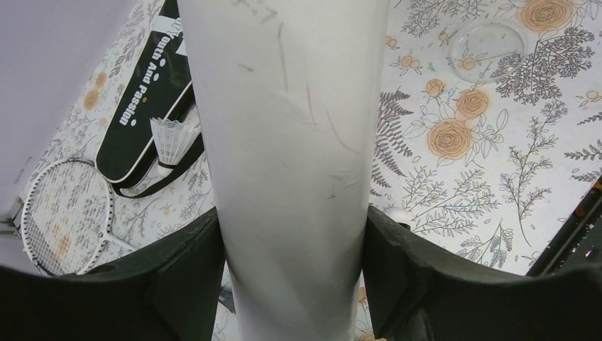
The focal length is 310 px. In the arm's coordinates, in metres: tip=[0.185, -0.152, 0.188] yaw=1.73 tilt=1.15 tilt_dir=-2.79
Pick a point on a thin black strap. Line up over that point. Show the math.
Thin black strap: pixel (118, 188)
Where the gripper would land: (298, 212)
Gap right in the image ≈ -0.366 m
Gap up in the image ≈ 0.069 m
Image right, in the arm's axes = (cos(yaw), sin(yaw)) = (cos(1.73), sin(1.73)) = (-0.159, 0.987)
Image up, in the arm's axes = (-sin(yaw), cos(yaw)) = (-0.987, -0.159)
Move = gap right * image right + gap up * image up = -0.366 * (-0.159, 0.987) + 0.069 * (-0.987, -0.159) = (-0.010, -0.372) m
Target = tip + move = (0.185, -0.152) + (-0.010, -0.372) = (0.175, -0.524) m
Length of the move = sqrt((-0.010)^2 + (-0.372)^2) = 0.372 m
Lined up before moving (within 0.02 m)? 0.372 >= 0.02, so no
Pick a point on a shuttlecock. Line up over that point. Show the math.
Shuttlecock: pixel (174, 134)
Where the gripper would land: (298, 212)
Gap right in the image ≈ -0.256 m
Gap up in the image ≈ 0.134 m
Image right, in the arm's axes = (cos(yaw), sin(yaw)) = (cos(1.73), sin(1.73)) = (-0.159, 0.987)
Image up, in the arm's axes = (-sin(yaw), cos(yaw)) = (-0.987, -0.159)
Move = gap right * image right + gap up * image up = -0.256 * (-0.159, 0.987) + 0.134 * (-0.987, -0.159) = (-0.092, -0.274) m
Target = tip + move = (0.185, -0.152) + (-0.092, -0.274) = (0.093, -0.426) m
Length of the move = sqrt((-0.092)^2 + (-0.274)^2) = 0.289 m
Lined up before moving (within 0.02 m)? 0.289 >= 0.02, so no
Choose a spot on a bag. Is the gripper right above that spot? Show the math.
Bag: pixel (157, 97)
Where the gripper would land: (298, 212)
Gap right in the image ≈ -0.298 m
Gap up in the image ≈ 0.200 m
Image right, in the arm's axes = (cos(yaw), sin(yaw)) = (cos(1.73), sin(1.73)) = (-0.159, 0.987)
Image up, in the arm's axes = (-sin(yaw), cos(yaw)) = (-0.987, -0.159)
Move = gap right * image right + gap up * image up = -0.298 * (-0.159, 0.987) + 0.200 * (-0.987, -0.159) = (-0.150, -0.326) m
Target = tip + move = (0.185, -0.152) + (-0.150, -0.326) = (0.035, -0.478) m
Length of the move = sqrt((-0.150)^2 + (-0.326)^2) = 0.359 m
Lined up (within 0.02 m)? 0.359 >= 0.02, so no
